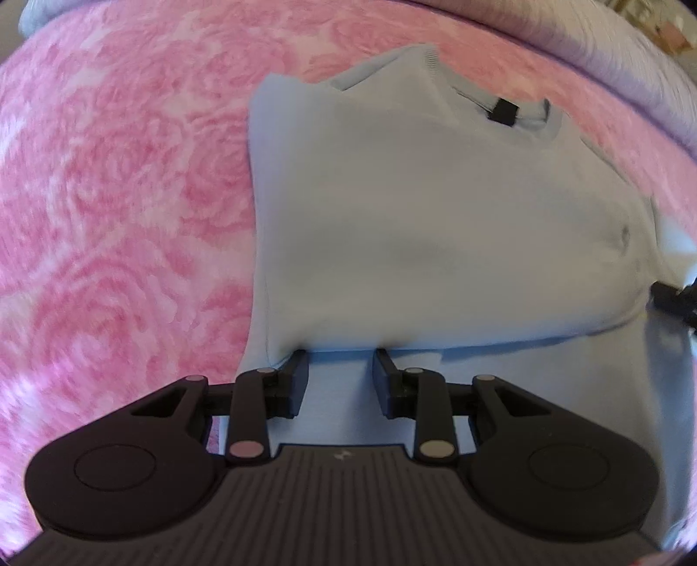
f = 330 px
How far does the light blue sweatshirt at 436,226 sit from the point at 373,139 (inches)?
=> I get 2.8 in.
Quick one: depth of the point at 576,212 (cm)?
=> Depth: 22.6 cm.
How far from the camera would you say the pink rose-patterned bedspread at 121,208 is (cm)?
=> It's 18.3 cm away.
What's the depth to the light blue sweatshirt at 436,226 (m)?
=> Roughly 0.182 m.
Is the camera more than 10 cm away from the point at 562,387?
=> yes
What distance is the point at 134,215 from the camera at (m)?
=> Roughly 0.183 m from the viewpoint.
